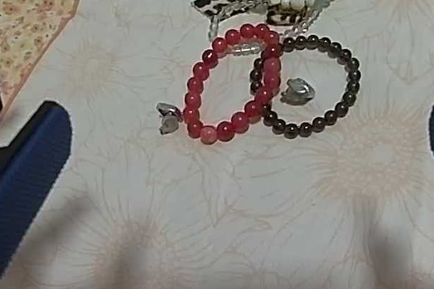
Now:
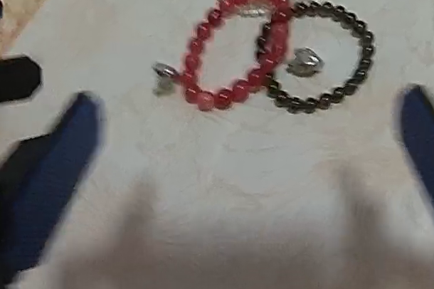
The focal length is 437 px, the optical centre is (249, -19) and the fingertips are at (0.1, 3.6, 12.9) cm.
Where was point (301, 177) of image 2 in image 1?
[302, 195]
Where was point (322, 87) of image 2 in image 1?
[315, 112]
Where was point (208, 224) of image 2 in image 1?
[221, 248]
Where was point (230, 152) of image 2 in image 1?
[236, 180]
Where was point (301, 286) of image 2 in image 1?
out of view
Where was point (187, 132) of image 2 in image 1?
[193, 165]
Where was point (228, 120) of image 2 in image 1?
[231, 151]
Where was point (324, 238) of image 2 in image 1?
[331, 250]
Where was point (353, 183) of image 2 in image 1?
[353, 197]
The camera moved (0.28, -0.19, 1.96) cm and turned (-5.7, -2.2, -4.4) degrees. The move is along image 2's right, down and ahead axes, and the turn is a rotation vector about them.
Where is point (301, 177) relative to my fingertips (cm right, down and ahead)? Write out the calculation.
Match in image 1: (302, 195)
Lens distortion: too large to triangulate
Depth by eye ≈ 18.1 cm
Right of the camera ≈ 2.3 cm
Down from the camera ≈ 8.8 cm
Offset = (right, down, depth) - fingertips = (2.3, 8.8, 18.1) - (0.1, 3.6, 12.9) = (2.2, 5.2, 5.2) cm
Between the fingers? no
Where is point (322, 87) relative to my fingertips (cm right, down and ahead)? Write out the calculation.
Match in image 1: (315, 112)
Lens distortion: too large to triangulate
Depth by eye ≈ 20.9 cm
Right of the camera ≈ 3.6 cm
Down from the camera ≈ 5.2 cm
Offset = (right, down, depth) - fingertips = (3.6, 5.2, 20.9) - (0.1, 3.6, 12.9) = (3.5, 1.6, 8.0) cm
Between the fingers? no
